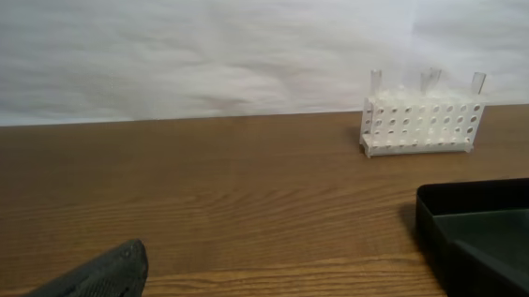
Robot, is the white perforated tube rack seen at [416, 122] under 40 inches from your finger tips? (Y/N)
Answer:
Y
Is the black tray seen at [508, 230] within a radius of 20 inches around the gripper fingertips? (Y/N)
Answer:
Y
